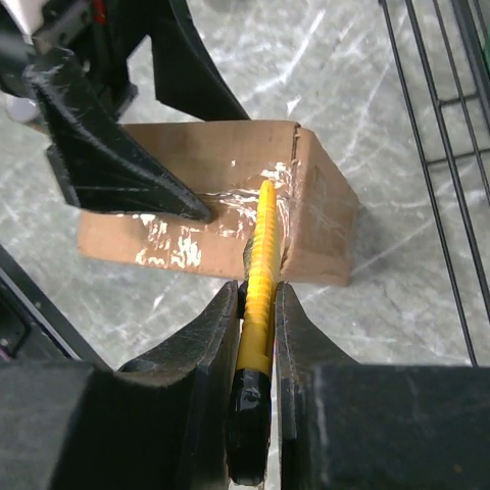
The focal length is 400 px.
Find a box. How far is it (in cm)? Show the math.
Location: (225, 158)
Endpoints: (215, 275), (224, 121)
Size in the image = √((224 − 215)² + (275 − 121)²) = 154 px
Real size ≈ 9.9 cm
Distance from the camera = focal length × real size / size in the image = 400 × 9.9 / 154 = 25.7 cm
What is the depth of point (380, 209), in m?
0.441
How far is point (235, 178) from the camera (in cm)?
25.3
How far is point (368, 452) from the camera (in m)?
0.030
